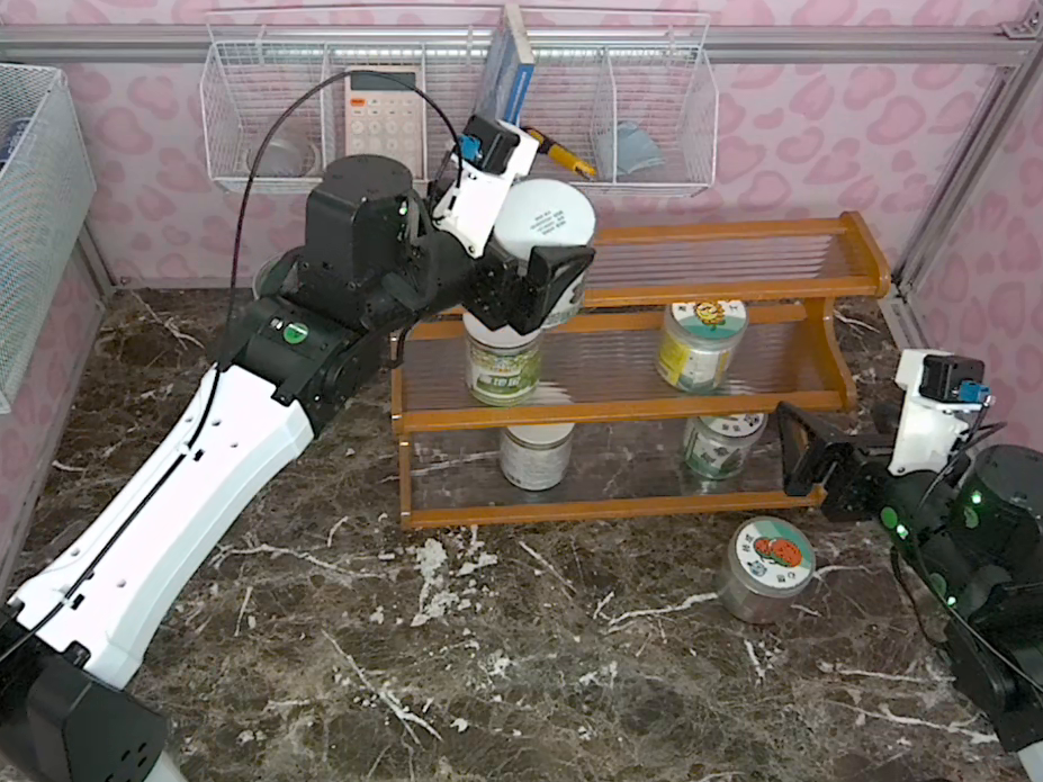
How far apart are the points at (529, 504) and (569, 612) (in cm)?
14.3
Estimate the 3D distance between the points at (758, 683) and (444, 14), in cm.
79.9
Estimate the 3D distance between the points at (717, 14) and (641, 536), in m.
0.608
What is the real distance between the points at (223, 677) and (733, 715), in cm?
52.2
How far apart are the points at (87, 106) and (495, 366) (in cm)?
63.5
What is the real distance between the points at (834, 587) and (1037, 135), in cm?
59.4
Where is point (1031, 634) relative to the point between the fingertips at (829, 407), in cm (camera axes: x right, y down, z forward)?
3.4, 12.4, -20.3
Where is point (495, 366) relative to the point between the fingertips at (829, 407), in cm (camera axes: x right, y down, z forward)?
-27.9, -3.3, 13.5
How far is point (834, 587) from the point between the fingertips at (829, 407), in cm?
31.8
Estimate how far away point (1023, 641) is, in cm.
50.7
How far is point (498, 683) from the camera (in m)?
0.866
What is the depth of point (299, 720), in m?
0.847
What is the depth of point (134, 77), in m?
1.027
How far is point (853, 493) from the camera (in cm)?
62.9
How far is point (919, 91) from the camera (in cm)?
104.5
